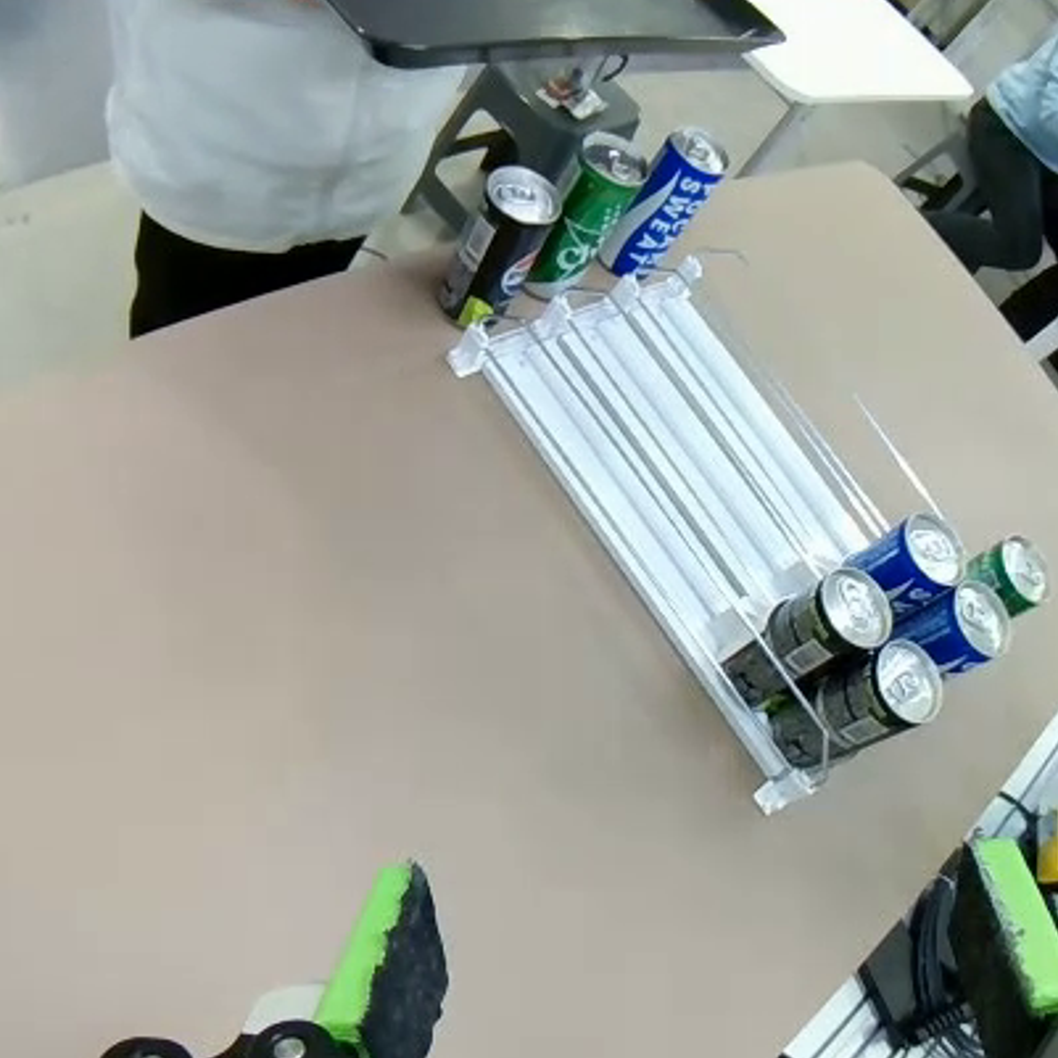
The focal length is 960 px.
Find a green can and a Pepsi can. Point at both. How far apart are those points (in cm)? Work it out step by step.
Green can: at (610, 170), depth ≈ 60.0 cm
Pepsi can: at (916, 560), depth ≈ 56.7 cm
Difference in the image plane ≈ 32.6 cm
Depth difference = 60.0 − 56.7 = 3.3 cm
Distance = √(difference in the image plane² + depth difference²) = √(32.6² + 3.3²) = 32.8 cm
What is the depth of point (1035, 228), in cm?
220.8
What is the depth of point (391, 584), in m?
0.56
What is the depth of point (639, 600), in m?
0.64
